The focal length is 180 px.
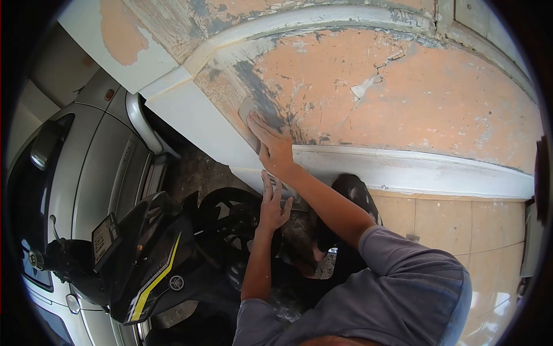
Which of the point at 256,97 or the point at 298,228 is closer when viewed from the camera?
the point at 256,97

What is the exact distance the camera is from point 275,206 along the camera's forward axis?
482 millimetres

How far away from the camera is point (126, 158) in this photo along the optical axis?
74.1 cm

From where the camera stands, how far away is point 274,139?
32.9 cm

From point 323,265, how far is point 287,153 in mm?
787

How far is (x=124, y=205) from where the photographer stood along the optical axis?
2.352 feet

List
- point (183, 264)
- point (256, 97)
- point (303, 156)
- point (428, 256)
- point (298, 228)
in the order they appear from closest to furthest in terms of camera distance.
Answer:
point (428, 256) → point (256, 97) → point (183, 264) → point (303, 156) → point (298, 228)

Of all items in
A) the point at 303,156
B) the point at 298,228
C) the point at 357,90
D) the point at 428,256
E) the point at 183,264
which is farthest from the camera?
the point at 298,228

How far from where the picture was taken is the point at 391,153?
0.385 metres

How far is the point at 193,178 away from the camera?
136.1 centimetres

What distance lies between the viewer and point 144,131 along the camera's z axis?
2.817ft

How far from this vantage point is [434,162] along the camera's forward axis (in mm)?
354

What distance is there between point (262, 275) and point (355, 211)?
29.2 centimetres

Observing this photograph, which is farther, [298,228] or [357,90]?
[298,228]

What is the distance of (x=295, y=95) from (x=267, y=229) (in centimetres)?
34.3

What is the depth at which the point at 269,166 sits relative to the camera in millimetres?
362

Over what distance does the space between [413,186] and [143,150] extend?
1.422 metres

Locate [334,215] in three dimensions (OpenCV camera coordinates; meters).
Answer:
(0.128, 0.078, 0.379)

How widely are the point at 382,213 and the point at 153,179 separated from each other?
1.330 meters

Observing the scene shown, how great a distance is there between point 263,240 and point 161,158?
99.6 centimetres

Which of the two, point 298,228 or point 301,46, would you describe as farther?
point 298,228

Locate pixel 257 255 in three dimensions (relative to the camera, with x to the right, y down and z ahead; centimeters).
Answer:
(-5.4, 20.6, 45.7)

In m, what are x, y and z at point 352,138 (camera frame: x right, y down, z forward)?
(0.172, -0.097, 0.375)
